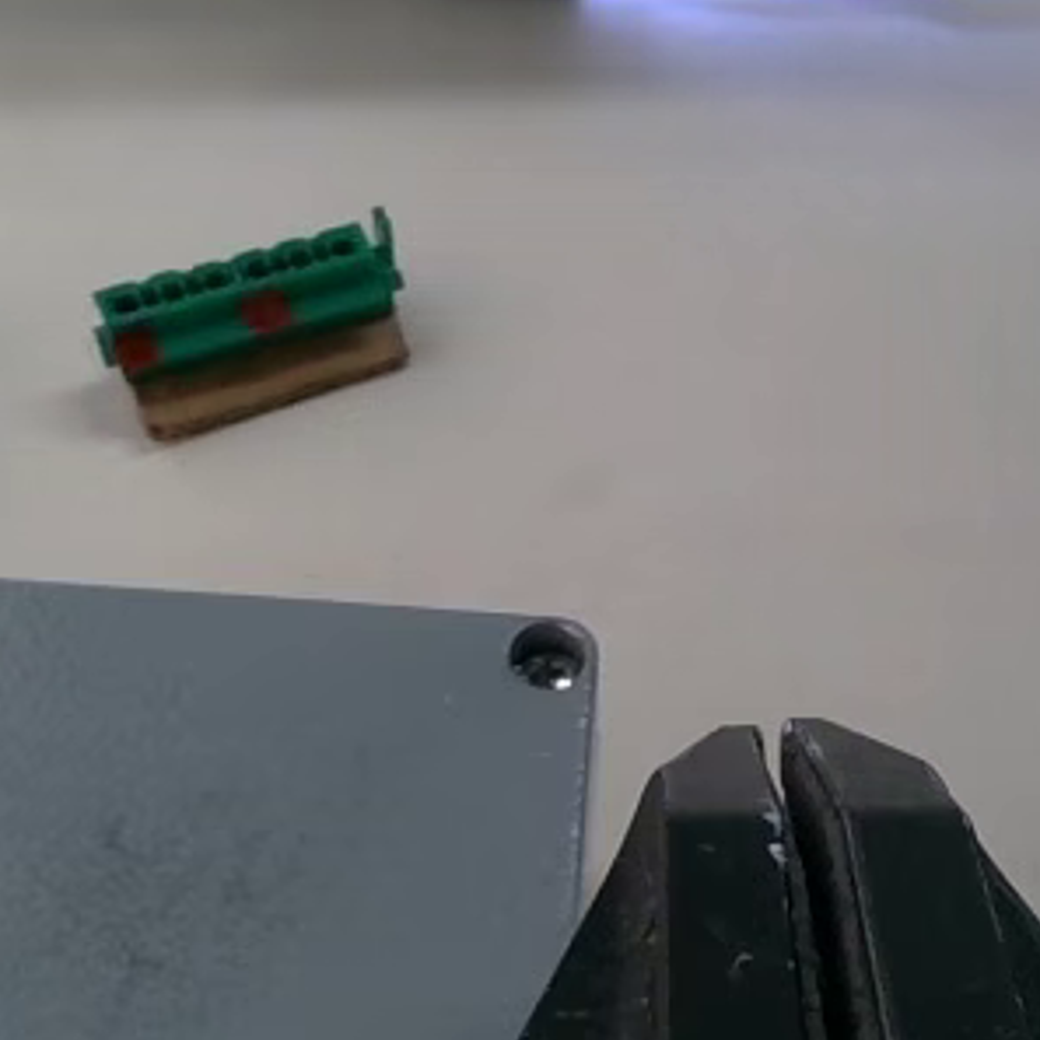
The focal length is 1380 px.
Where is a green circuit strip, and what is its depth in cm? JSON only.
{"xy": [176, 320], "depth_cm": 20.2}
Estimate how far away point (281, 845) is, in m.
0.116
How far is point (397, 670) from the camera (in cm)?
12.6
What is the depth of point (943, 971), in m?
0.066
